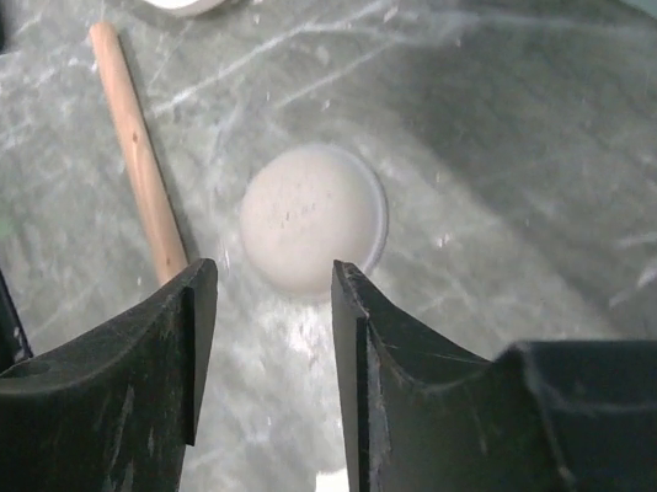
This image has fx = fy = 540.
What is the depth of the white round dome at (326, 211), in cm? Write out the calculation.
True span ≈ 6.1 cm
Edges: (247, 254), (380, 183)
Span in pixels = √((380 − 247)² + (254 − 183)²) = 151 px
Depth = focal length × true span / span in pixels = 540 × 6.1 / 151 = 21.8 cm
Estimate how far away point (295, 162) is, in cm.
21.5
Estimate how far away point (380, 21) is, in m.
0.22
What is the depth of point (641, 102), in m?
0.17
